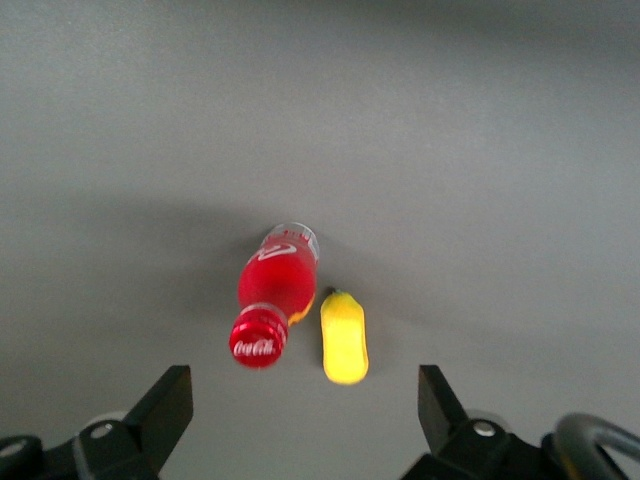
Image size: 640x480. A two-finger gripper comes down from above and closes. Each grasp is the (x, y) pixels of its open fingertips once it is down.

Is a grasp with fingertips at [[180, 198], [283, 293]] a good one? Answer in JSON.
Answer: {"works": false, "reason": "finger_hits_object"}

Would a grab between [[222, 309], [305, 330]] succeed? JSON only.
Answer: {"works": true}

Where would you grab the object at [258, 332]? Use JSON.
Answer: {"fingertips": [[218, 304], [314, 320]]}

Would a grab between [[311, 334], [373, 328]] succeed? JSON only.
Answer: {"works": true}

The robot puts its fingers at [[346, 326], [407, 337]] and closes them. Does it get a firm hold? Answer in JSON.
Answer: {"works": false, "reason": "finger_hits_object"}

